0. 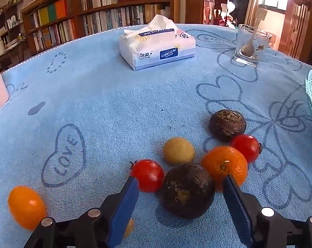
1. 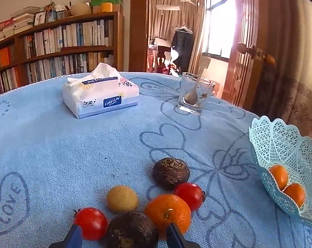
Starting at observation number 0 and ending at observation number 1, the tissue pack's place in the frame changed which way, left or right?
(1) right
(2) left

(2)

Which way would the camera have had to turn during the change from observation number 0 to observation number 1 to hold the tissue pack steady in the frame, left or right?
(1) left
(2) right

(1)

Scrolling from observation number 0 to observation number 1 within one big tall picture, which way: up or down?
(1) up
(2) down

(1)

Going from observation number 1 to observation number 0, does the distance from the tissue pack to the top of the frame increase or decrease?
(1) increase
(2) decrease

(2)

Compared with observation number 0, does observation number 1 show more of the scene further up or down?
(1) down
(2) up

(2)

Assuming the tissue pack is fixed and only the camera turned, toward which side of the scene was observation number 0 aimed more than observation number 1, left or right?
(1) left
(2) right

(1)

